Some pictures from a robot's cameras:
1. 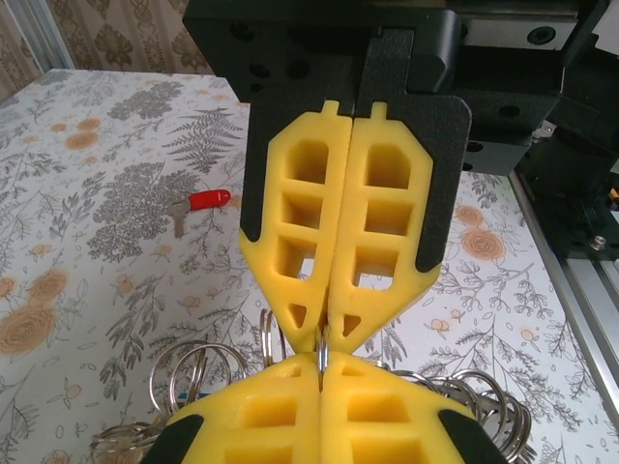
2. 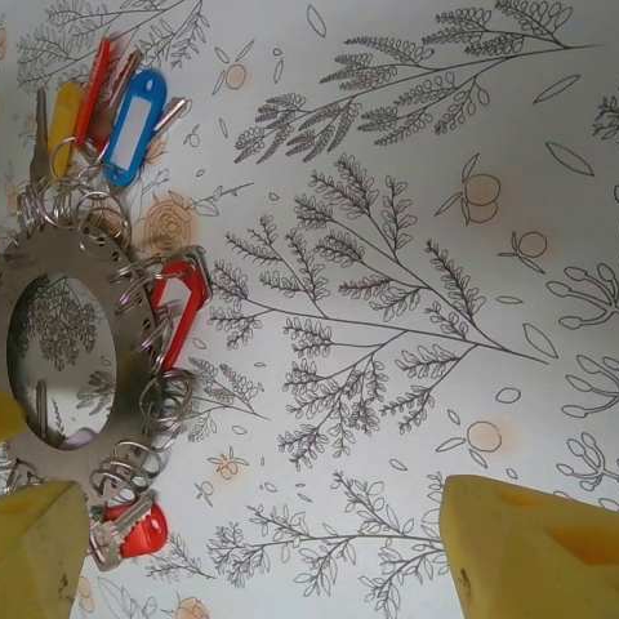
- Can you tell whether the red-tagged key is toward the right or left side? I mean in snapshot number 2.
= left
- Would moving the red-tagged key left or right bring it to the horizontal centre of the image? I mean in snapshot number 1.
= right
